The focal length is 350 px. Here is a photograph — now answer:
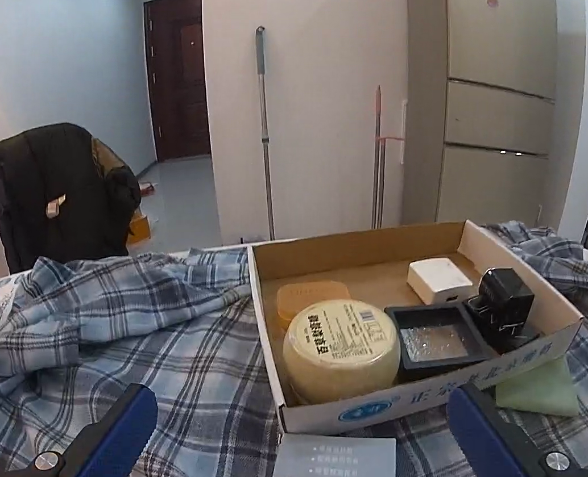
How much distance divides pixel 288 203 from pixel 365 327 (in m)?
1.578

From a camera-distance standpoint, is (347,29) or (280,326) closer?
(280,326)

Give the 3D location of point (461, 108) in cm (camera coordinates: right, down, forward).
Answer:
(60.4, -49.9, 112.0)

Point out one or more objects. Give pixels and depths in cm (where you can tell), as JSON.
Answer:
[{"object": "shallow cardboard box", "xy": [510, 263]}, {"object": "orange case", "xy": [313, 297]}, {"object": "black framed tray", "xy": [437, 341], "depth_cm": 24.5}, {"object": "black charger", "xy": [502, 306], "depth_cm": 22.7}, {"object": "grey packet", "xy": [332, 475], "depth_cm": 14.5}, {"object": "dark jacket", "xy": [59, 191], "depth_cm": 114.3}]

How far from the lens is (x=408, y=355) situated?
215 mm

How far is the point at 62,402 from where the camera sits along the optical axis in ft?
0.665

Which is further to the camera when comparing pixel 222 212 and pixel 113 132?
pixel 113 132

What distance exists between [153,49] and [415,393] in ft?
15.013

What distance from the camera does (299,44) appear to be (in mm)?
1439

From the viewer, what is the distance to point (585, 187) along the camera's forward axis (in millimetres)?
1307

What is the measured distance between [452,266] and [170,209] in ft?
8.615

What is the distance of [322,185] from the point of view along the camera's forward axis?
5.669ft

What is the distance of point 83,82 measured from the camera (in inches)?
91.83

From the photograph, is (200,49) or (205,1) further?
(200,49)

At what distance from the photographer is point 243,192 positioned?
173.6cm

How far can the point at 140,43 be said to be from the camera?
11.304ft

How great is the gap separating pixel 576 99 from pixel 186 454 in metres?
1.877

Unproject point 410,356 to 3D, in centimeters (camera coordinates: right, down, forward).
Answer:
(8.3, 8.3, 22.9)
